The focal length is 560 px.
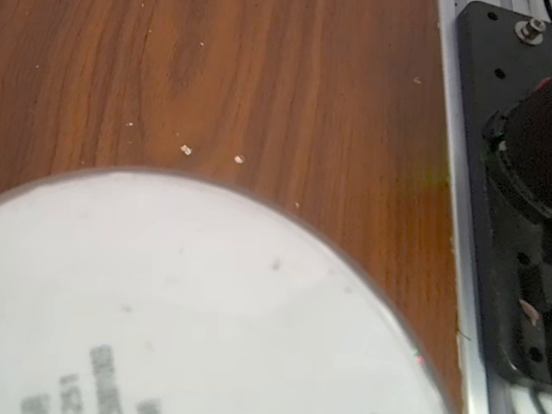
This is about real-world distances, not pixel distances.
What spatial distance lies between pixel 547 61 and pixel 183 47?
0.646 feet

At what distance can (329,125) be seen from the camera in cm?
28.2

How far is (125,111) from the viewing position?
0.793ft

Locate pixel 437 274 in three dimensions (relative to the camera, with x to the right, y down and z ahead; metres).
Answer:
(0.064, 0.025, 0.271)

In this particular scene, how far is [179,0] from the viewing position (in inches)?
10.93

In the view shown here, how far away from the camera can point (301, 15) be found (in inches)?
11.98

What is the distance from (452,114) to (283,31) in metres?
0.09

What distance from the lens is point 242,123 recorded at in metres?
0.26

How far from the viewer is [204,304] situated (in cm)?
8.1

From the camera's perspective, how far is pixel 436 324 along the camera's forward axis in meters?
0.26

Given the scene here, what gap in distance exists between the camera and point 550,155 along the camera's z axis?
274 millimetres

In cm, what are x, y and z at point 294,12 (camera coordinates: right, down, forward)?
(0.8, -9.7, 30.3)

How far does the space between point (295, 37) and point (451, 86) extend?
0.08 meters

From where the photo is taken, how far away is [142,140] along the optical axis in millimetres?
239

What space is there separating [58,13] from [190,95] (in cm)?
7.5

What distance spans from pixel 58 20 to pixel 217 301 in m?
0.21

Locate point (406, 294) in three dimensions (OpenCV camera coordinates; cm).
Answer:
(4.9, 3.2, 26.1)
